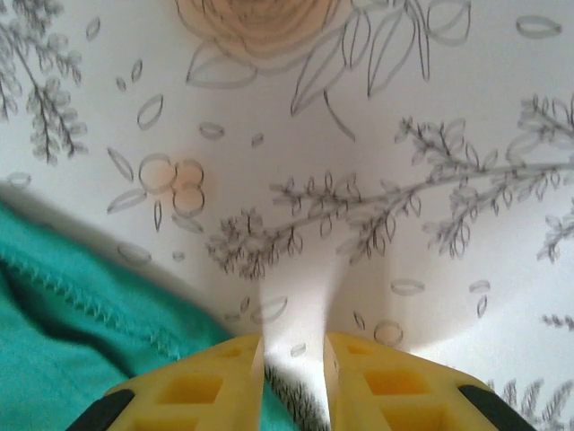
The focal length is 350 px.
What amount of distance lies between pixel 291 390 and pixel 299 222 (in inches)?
1.96

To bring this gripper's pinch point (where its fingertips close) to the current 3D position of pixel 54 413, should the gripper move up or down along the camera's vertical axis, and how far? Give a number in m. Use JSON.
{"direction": "down", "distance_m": 0.023}

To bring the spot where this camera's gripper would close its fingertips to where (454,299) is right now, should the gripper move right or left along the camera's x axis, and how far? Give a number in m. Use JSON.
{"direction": "right", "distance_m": 0.040}

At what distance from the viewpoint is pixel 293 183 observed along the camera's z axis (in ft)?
0.273

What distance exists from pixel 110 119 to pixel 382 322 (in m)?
0.084

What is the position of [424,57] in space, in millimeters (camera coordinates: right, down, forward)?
(29, -33, 74)

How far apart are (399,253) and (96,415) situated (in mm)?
69

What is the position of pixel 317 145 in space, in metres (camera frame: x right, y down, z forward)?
(0.006, -0.016, 0.081)

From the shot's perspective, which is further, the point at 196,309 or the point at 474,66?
the point at 196,309

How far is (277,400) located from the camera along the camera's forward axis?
0.323 feet

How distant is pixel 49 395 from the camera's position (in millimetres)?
101

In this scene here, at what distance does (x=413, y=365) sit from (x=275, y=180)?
0.050 meters

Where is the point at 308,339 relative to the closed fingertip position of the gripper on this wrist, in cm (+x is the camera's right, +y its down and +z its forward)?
(0.4, -0.2, 0.1)

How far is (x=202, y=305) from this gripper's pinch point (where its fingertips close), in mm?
27

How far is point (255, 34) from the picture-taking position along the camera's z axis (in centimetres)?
7.5

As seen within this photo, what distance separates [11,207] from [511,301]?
0.429 feet

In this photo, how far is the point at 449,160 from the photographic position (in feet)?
0.260

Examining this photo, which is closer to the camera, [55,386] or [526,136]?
[526,136]

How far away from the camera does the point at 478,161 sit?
79mm

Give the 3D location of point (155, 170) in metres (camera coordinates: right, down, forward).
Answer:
(-0.033, -0.011, 0.085)

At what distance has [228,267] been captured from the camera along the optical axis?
0.090 metres

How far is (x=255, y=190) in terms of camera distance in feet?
0.277

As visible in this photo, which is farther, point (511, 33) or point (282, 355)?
point (282, 355)

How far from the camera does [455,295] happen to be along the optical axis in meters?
0.088

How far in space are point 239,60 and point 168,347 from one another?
0.075 metres
